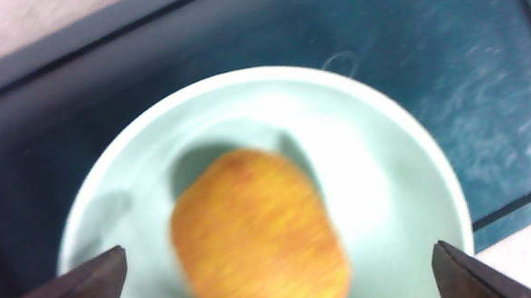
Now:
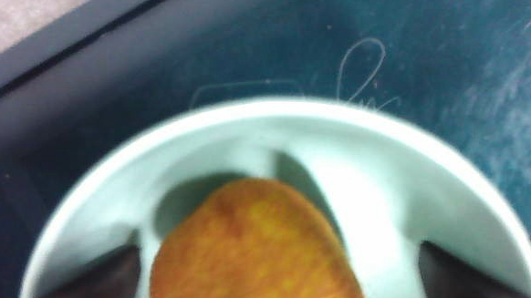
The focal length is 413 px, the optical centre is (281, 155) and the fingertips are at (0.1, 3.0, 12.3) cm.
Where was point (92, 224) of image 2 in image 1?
[115, 185]
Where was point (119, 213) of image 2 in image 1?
[136, 176]
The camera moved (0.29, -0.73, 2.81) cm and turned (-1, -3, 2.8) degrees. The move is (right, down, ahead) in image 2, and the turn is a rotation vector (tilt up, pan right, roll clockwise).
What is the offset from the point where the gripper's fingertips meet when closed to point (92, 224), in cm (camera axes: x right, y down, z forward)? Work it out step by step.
In image 1: (115, 185)
Lens distortion: small
Without the rotation = (115, 185) rotated by (1, 3, -2.8) degrees = (141, 185)
Disparity in x = 141 - 92 = 49 px
Pixels from centre = 141 - 281 = -140 px
Depth = (focal length * move right - pixels from centre * move ahead) / disparity = (413 * 0.29 - (-140) * 2.81) / 49 = (119.77 - (-393.4)) / 49 = 513.17 / 49 = 10.5 cm
Right of the camera = (x - centre x) * depth / focal length = (92 - 281) * 10.5 / 413 = -4.8 cm
Down from the camera = (y - centre y) * depth / focal length = (224 - 155) * 10.5 / 413 = 1.8 cm
From the fingertips = (right, down, depth) - fingertips = (-4.8, 1.8, 10.5) - (0.1, 3.0, 12.3) = (-4.9, -1.2, -1.8) cm
Between the fingers? no
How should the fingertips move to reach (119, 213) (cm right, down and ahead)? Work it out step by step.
In image 1: (136, 176)
Lens distortion: small
Without the rotation = (136, 176) rotated by (1, 3, -2.8) degrees = (161, 175)
Disparity in x = 161 - 119 = 42 px
Pixels from centre = 161 - 281 = -120 px
Depth = (focal length * move right - pixels from centre * move ahead) / disparity = (413 * 0.29 - (-120) * 2.81) / 42 = (119.77 - (-337.2)) / 42 = 456.97 / 42 = 10.9 cm
Right of the camera = (x - centre x) * depth / focal length = (119 - 281) * 10.9 / 413 = -4.3 cm
Down from the camera = (y - centre y) * depth / focal length = (213 - 155) * 10.9 / 413 = 1.5 cm
From the fingertips = (right, down, depth) - fingertips = (-4.3, 1.5, 10.9) - (0.1, 3.0, 12.3) = (-4.4, -1.5, -1.4) cm
Between the fingers? no
